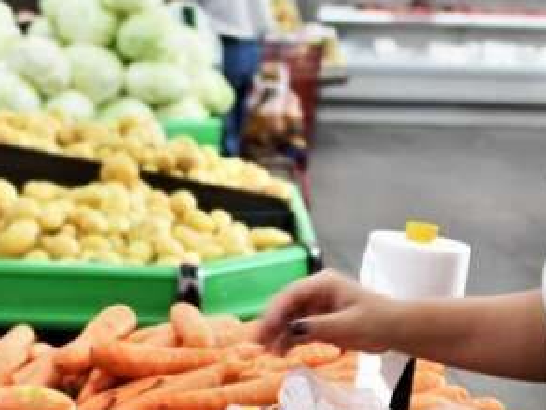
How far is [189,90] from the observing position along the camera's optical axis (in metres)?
5.42

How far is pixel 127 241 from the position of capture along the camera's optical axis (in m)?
3.55

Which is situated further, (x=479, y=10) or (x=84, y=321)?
(x=479, y=10)

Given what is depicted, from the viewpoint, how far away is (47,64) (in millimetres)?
5227

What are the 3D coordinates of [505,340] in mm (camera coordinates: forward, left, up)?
(1812, -310, -180)

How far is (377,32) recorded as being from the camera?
13666 millimetres

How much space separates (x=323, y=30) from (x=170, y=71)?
623 centimetres

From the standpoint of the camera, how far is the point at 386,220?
8.33 meters

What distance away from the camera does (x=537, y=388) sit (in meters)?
4.94

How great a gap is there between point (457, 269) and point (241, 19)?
596 centimetres

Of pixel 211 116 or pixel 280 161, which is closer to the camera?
pixel 211 116

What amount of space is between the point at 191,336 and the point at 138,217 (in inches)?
35.7

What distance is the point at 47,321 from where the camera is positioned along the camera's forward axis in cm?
315

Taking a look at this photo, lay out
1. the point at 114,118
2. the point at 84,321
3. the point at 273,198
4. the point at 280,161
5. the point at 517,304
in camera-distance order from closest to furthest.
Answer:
the point at 517,304, the point at 84,321, the point at 273,198, the point at 114,118, the point at 280,161

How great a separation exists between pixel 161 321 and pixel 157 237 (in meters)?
0.37

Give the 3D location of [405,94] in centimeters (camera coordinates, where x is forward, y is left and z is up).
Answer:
(1357, -131, 109)

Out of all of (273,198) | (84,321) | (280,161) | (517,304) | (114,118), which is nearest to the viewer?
(517,304)

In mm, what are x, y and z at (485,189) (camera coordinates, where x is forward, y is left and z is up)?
(9693, -1503, 111)

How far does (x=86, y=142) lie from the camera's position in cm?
432

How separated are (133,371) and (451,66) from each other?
11.3 metres

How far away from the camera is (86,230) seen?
3536mm

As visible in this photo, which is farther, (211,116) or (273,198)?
(211,116)

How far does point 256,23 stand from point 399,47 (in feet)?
19.3
